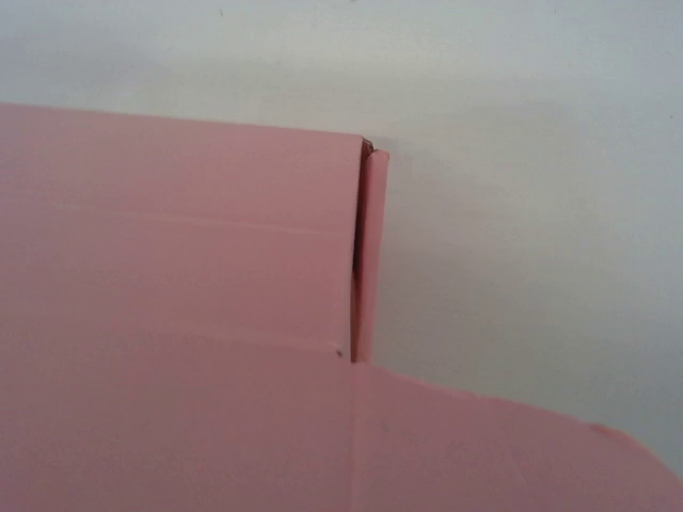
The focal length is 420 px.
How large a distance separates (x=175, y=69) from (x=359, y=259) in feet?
0.41

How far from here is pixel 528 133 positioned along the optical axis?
174mm

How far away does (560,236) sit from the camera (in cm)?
15.6

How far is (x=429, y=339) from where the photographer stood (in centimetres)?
14.2

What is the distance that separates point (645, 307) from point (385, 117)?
121 mm

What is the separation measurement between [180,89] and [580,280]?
18.3cm

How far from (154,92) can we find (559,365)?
0.20m

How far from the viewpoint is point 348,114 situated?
179 millimetres

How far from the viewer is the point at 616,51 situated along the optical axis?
19.1 cm

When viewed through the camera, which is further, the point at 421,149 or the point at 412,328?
the point at 421,149

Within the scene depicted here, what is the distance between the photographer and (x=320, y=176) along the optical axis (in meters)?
0.17

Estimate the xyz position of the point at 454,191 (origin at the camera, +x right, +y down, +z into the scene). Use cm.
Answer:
(4.3, -2.5, 16.4)

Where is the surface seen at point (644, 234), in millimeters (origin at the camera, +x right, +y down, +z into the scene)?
(113, -8, 155)

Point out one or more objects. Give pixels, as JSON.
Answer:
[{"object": "box", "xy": [171, 320]}]

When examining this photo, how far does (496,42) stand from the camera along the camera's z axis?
194 mm

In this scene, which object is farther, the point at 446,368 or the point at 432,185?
the point at 432,185

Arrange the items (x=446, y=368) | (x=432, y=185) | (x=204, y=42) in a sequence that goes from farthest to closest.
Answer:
(x=204, y=42) → (x=432, y=185) → (x=446, y=368)

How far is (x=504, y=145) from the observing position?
171mm
